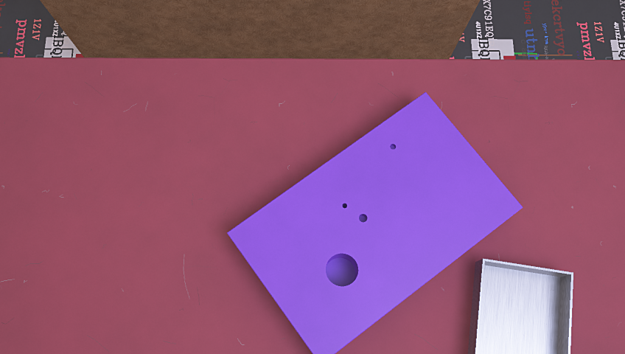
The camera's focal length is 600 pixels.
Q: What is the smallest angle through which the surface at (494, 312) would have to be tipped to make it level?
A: 0°
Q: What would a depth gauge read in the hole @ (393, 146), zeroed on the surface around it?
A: 5 mm
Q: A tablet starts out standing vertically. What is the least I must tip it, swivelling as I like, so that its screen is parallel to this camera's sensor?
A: 75°
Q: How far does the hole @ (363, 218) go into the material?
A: 9 mm
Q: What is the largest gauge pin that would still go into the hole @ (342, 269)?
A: 26 mm
